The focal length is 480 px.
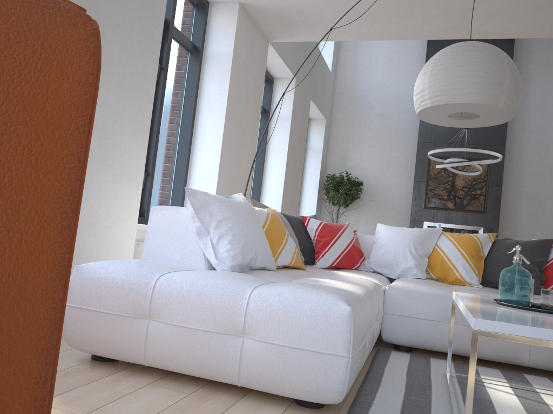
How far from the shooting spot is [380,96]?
9.52m

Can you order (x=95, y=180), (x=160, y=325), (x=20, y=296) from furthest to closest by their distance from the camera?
(x=95, y=180), (x=160, y=325), (x=20, y=296)

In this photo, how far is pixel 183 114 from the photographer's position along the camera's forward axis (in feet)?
16.3

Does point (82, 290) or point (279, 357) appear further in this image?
point (82, 290)

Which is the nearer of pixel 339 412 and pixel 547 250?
pixel 339 412

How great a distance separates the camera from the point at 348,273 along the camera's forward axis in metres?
3.20

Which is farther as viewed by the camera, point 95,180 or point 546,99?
point 546,99

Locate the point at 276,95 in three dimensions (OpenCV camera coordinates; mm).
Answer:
(-4, -1680, 7213)

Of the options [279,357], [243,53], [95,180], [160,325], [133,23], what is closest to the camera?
[279,357]

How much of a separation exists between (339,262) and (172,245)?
153 cm

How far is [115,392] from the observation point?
68.4 inches

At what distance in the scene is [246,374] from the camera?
180 cm

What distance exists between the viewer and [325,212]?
9.63 meters

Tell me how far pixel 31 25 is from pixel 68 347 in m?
2.20

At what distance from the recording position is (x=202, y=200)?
2.43 metres

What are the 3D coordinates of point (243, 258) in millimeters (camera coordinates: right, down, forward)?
(-166, 257, 2388)

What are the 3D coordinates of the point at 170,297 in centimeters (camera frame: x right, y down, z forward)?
(-43, 36, 192)

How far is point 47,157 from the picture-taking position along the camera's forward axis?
35 centimetres

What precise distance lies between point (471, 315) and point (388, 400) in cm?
63

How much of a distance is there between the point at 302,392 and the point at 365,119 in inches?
329

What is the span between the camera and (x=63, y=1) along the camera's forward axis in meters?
0.37

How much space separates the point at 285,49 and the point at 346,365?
559 cm

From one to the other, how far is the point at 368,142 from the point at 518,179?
2.80 m
